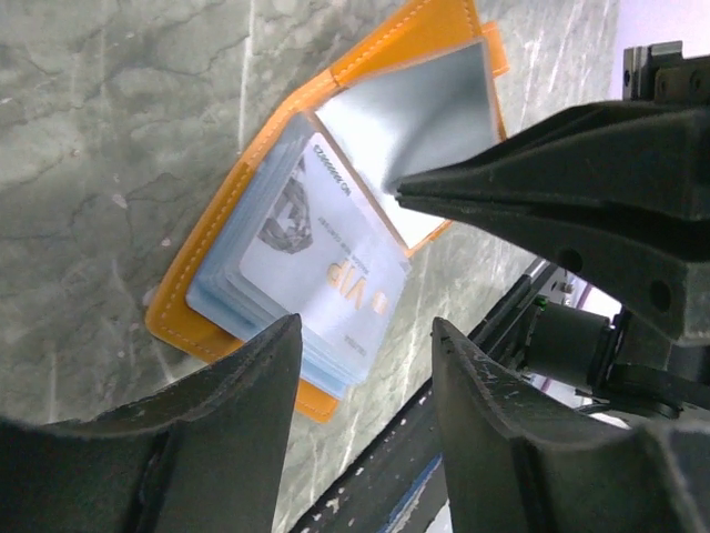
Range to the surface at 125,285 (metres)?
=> Around 0.133 metres.
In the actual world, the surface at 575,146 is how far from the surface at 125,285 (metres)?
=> Just about 0.127 metres.
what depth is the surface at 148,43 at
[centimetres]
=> It's 12.4 centimetres away.
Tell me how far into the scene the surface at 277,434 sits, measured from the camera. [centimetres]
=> 11.8 centimetres or so.
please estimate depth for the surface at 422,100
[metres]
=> About 0.173 metres from the camera.
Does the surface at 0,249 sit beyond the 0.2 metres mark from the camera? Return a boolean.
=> false
